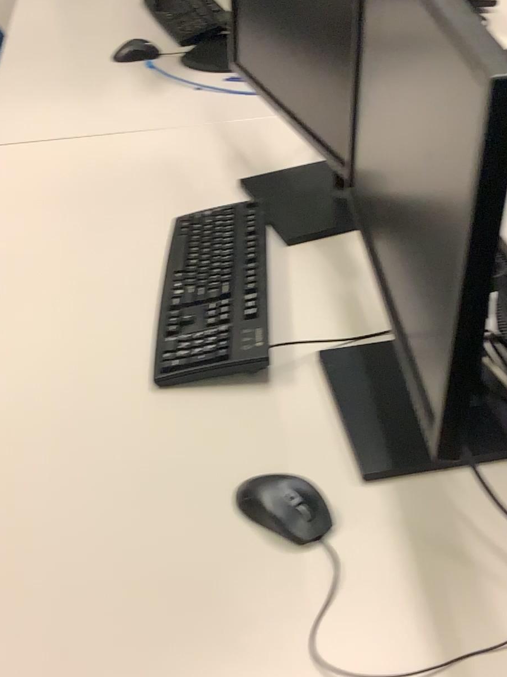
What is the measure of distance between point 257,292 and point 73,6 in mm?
1856

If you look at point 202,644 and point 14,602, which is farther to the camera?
point 14,602

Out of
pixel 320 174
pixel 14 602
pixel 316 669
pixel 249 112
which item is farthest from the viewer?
pixel 249 112

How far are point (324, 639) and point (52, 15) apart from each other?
2374mm

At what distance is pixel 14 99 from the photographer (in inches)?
85.1

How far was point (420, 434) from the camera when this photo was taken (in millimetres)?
842

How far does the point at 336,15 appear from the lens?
120 centimetres

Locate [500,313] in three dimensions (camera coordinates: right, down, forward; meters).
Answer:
(0.36, -0.04, 1.30)

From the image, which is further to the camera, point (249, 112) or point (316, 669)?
point (249, 112)

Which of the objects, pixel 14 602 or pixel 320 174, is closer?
pixel 14 602

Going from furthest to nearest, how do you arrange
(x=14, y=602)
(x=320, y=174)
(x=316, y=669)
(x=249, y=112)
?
(x=249, y=112), (x=320, y=174), (x=14, y=602), (x=316, y=669)

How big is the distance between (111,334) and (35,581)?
18.0 inches

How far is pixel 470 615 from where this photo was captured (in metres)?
0.86

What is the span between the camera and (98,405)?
1163mm

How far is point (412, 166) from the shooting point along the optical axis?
760 mm

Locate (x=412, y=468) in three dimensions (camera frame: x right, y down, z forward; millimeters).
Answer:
(159, 130, 882)

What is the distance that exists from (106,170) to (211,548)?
3.34ft

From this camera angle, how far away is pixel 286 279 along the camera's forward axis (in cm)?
139

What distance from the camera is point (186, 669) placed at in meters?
0.82

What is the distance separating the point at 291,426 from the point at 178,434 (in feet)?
0.46

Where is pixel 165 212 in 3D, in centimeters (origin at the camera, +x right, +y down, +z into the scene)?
(-16, -23, 161)

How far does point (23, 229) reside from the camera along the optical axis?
1578 millimetres

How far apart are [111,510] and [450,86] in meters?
0.59
